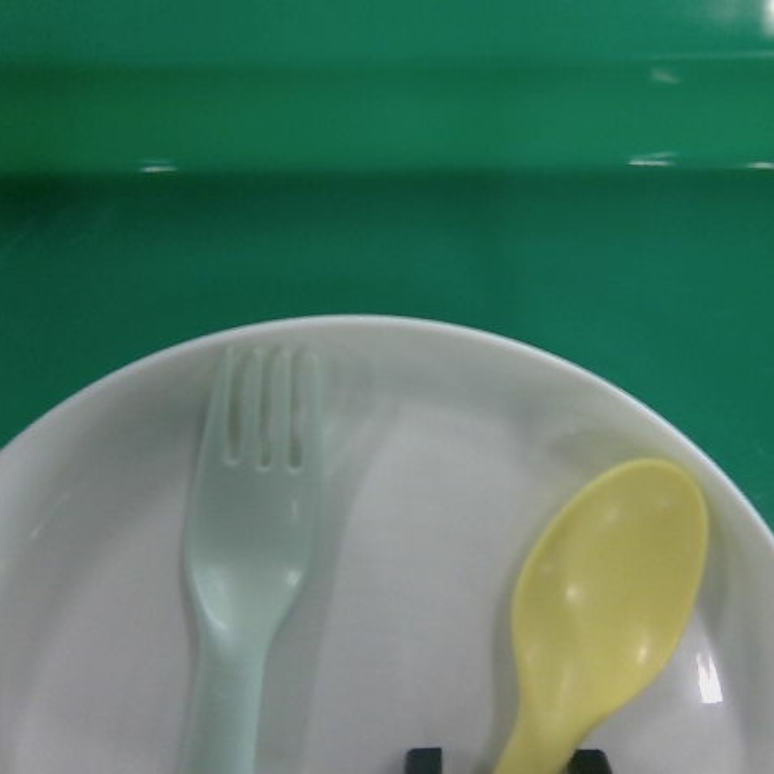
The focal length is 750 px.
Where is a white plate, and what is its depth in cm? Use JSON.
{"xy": [461, 434], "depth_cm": 15.3}
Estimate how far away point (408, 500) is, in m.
0.154
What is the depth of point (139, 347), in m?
0.155
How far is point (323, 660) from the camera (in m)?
0.153
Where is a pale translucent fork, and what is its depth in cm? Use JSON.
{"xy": [253, 503], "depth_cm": 14.9}
